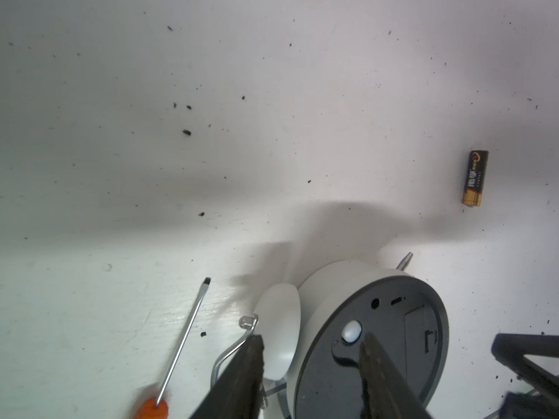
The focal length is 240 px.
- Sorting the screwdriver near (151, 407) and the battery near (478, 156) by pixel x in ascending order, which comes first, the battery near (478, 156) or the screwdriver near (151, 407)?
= the screwdriver
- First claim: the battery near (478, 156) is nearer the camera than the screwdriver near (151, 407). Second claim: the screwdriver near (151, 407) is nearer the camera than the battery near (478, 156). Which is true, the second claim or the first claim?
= the second claim
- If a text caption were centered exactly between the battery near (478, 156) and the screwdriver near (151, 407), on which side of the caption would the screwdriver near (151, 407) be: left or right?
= left
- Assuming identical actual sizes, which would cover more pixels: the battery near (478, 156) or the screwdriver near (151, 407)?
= the screwdriver
